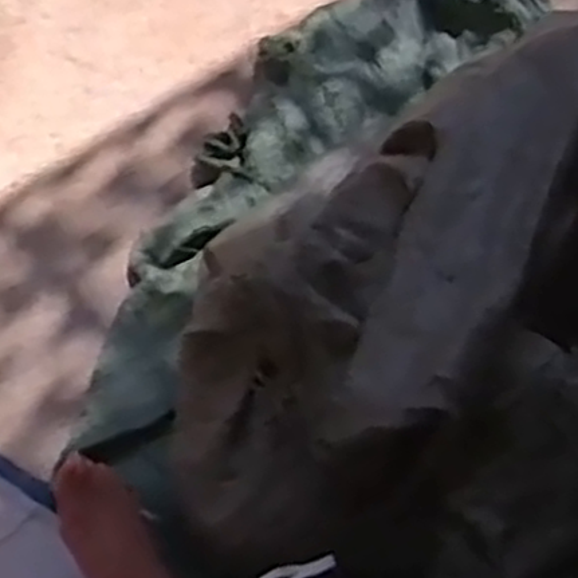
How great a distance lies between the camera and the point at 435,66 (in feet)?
4.262

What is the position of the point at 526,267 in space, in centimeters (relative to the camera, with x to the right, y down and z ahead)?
(21.5, -1.9, 87.4)

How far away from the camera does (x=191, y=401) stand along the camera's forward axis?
884mm

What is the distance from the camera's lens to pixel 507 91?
3.048 ft

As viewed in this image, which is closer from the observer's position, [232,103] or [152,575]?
[152,575]

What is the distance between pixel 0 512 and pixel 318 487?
32.8cm

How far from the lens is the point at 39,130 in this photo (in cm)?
128.2

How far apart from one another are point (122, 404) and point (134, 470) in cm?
6.7

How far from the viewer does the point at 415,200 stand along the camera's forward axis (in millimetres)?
915

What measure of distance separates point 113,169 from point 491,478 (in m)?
0.634

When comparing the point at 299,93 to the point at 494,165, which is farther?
the point at 299,93

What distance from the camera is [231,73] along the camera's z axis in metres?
1.316

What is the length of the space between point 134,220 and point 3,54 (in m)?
0.371

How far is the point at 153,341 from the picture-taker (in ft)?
3.495

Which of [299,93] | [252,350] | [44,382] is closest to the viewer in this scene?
[252,350]

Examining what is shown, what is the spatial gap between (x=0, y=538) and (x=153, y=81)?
2.044 ft

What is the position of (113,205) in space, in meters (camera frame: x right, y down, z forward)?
(-0.208, -0.100, 1.198)

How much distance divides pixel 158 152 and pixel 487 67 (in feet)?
1.450

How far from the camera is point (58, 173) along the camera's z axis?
4.049 feet

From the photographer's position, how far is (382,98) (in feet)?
4.125

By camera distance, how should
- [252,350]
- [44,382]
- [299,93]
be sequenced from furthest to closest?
[299,93]
[44,382]
[252,350]

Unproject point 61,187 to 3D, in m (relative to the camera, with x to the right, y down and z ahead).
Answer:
(-0.274, -0.125, 1.220)

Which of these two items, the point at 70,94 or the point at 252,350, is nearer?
the point at 252,350
